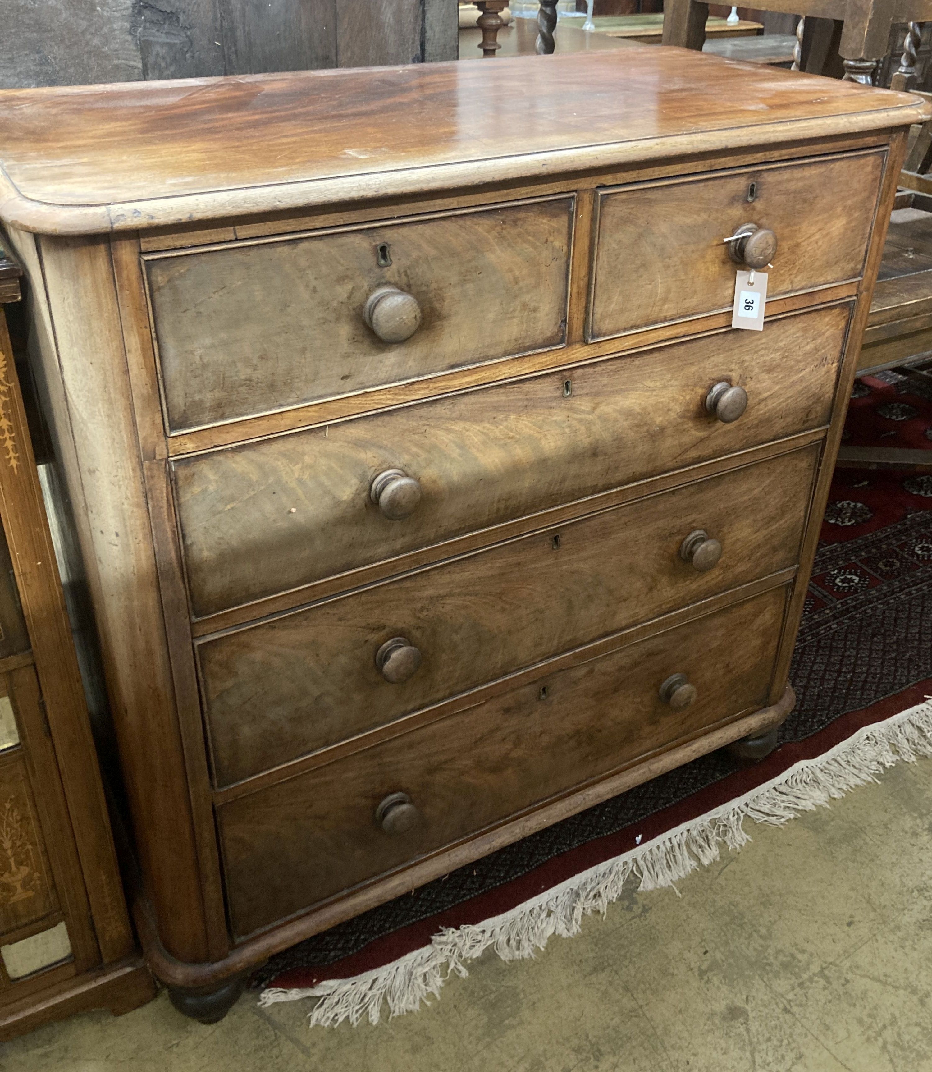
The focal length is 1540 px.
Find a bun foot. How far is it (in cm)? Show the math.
Pixel: (208, 1000)
Opposite edges: (175, 1007), (244, 988)
Span in the image = √((244 − 175)² + (1007 − 988)²) = 72 px
Physical span ≈ 10.0 cm
Depth = focal length × physical span / span in the image = 1540 × 10.0 / 72 = 213.9 cm
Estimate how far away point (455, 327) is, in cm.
185.1
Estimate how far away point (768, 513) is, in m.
2.301
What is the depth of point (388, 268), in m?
1.778
